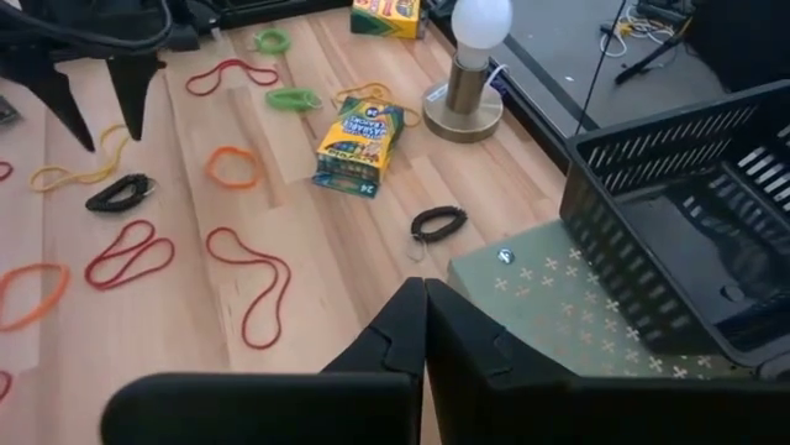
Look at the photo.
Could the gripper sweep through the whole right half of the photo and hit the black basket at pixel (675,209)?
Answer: yes
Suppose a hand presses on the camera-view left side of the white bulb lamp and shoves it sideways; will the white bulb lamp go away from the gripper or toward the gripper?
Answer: away from the gripper
